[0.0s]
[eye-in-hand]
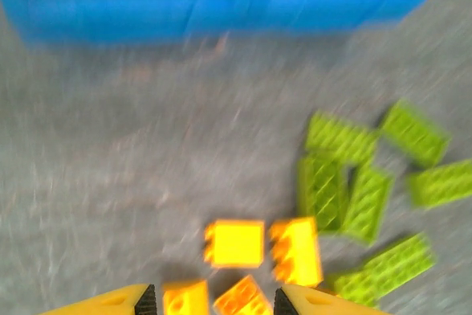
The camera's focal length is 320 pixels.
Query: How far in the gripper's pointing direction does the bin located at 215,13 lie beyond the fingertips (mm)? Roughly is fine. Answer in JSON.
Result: {"estimate_mm": 177}
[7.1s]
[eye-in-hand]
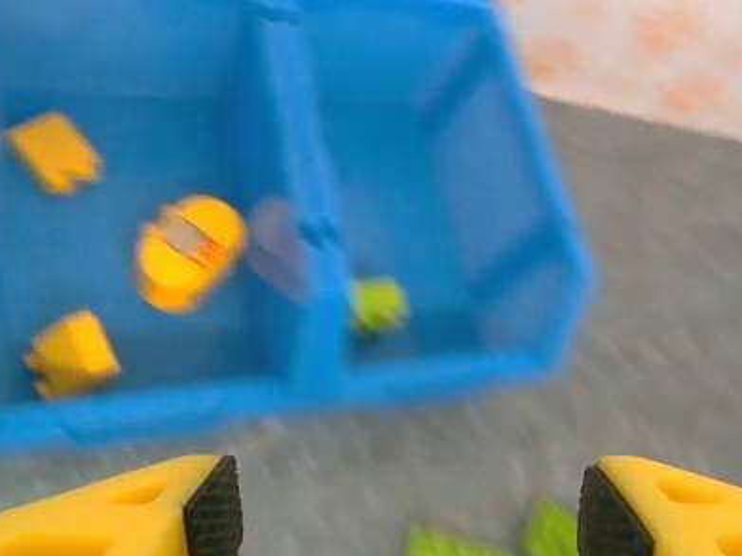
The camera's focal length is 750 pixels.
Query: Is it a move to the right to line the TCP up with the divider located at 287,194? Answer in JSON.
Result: {"estimate": false}
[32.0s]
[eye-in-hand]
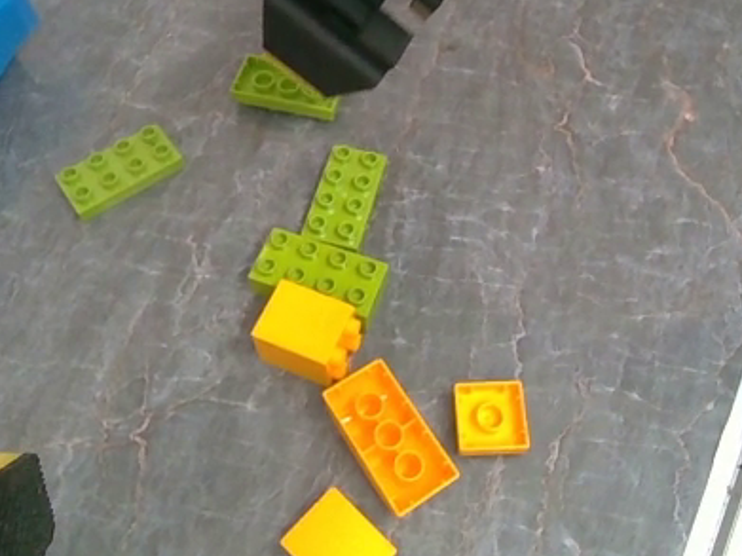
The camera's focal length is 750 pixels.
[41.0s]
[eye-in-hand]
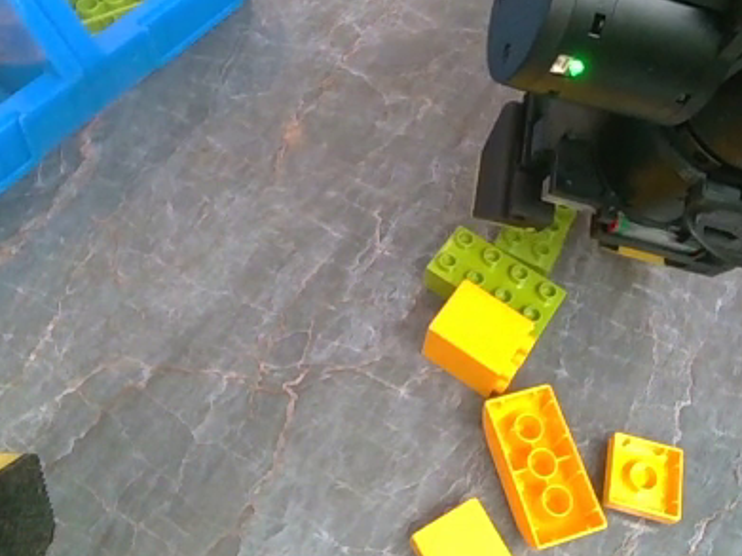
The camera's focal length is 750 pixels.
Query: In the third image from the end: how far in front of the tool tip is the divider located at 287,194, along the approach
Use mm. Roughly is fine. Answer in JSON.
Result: {"estimate_mm": 262}
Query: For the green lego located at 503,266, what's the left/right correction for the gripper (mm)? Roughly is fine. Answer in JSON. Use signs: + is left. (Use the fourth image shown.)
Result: {"left_mm": -46}
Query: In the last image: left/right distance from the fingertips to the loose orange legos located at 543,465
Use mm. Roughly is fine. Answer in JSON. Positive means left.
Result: {"left_mm": -58}
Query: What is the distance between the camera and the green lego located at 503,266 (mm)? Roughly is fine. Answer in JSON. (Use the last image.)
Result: {"estimate_mm": 372}
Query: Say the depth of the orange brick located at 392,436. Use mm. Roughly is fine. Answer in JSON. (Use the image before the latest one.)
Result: {"estimate_mm": 332}
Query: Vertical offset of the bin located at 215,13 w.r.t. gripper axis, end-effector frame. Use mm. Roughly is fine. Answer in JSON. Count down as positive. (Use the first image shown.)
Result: {"down_mm": -83}
